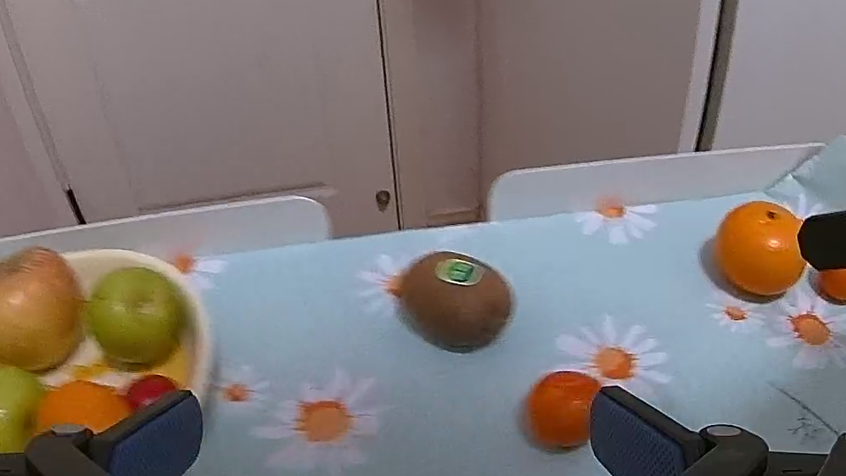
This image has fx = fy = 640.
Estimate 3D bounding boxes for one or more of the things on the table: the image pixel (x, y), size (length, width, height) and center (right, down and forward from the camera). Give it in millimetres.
brown kiwi: [456, 302], [57, 40, 36], [15, 38, 335] mm

